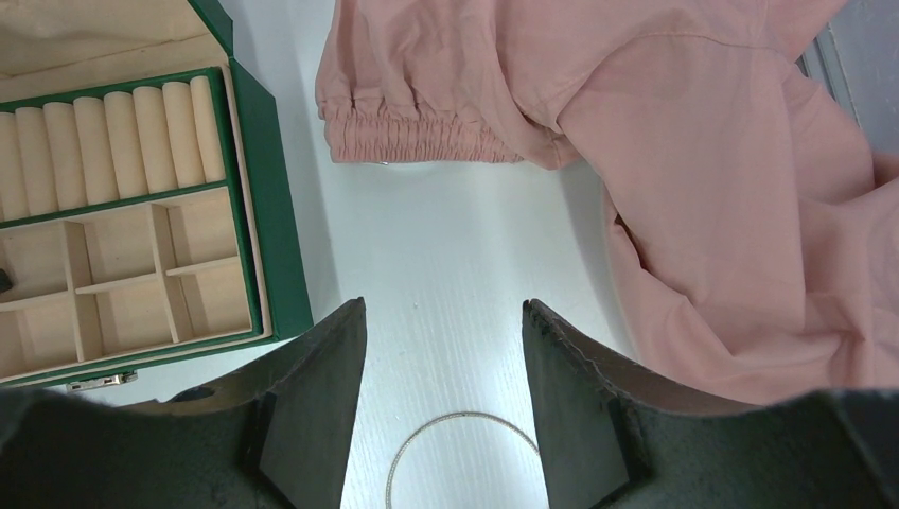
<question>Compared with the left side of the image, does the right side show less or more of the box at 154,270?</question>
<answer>Less</answer>
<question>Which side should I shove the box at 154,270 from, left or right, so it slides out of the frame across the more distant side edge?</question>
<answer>Left</answer>
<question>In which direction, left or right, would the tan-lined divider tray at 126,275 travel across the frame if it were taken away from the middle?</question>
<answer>Left</answer>
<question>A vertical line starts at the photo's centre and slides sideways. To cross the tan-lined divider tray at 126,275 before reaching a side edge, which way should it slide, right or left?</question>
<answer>Left</answer>
